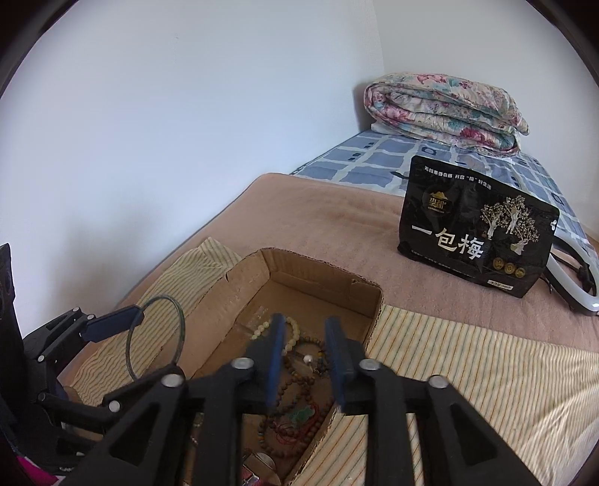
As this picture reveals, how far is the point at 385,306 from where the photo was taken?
26.7cm

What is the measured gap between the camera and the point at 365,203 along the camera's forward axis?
44.0 centimetres

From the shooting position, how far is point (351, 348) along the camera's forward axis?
0.295 feet

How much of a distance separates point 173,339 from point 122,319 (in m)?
0.080

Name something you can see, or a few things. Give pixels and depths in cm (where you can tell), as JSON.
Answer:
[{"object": "small pearl earring", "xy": [308, 359], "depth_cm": 23.1}, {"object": "box", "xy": [322, 269], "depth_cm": 25.6}, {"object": "white ring light", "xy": [573, 284]}, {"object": "striped cloth", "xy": [468, 374], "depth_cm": 18.1}, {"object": "black snack bag", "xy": [476, 232], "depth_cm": 24.0}]

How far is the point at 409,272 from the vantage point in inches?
11.97

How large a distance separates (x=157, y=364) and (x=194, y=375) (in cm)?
5.5

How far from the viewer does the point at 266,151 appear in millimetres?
560

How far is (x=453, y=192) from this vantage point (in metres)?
0.241

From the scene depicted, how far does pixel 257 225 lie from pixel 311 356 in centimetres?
28.4

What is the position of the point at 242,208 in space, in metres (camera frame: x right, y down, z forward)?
(-0.130, -0.116, 0.495)

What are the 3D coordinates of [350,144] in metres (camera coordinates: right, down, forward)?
(0.198, -0.458, 0.814)

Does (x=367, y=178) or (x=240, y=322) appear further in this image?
(x=367, y=178)

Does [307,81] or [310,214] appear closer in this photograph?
[310,214]

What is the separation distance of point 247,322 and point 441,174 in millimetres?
312

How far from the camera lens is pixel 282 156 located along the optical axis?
2.015 ft

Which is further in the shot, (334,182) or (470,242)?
(334,182)

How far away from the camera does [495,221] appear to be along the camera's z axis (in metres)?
0.215
